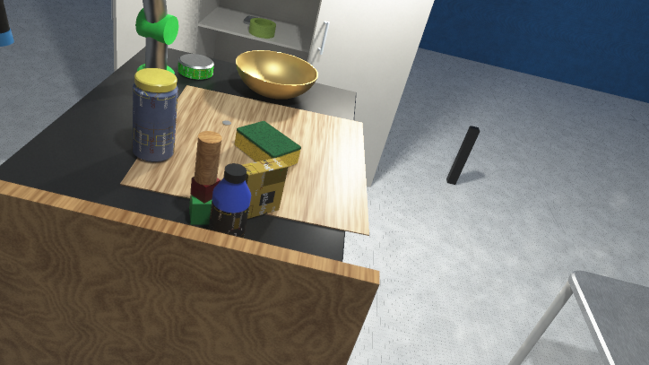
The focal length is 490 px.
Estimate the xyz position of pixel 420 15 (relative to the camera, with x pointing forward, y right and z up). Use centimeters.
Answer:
(190.4, 36.4, 63.5)

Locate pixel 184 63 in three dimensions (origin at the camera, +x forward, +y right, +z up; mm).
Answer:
(1146, -332, 282)

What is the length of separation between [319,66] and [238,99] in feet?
2.691

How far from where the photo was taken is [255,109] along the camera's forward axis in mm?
1104

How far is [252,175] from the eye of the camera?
2.422 ft

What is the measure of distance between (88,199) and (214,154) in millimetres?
225

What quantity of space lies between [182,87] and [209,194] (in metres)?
0.479

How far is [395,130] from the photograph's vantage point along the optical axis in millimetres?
2926

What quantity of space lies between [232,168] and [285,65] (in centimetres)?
65.5

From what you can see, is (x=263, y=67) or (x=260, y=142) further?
(x=263, y=67)

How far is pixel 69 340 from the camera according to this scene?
61.4 centimetres

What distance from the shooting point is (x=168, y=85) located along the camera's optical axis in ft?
2.575

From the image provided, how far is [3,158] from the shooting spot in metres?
1.928

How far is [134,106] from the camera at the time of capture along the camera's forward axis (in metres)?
0.800

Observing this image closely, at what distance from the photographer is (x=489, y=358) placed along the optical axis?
1677mm

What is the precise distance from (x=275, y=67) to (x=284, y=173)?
554mm

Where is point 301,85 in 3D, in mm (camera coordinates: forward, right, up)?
(1116, -53, 219)

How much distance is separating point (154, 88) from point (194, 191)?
0.606 ft

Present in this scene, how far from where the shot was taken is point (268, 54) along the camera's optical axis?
1.246m
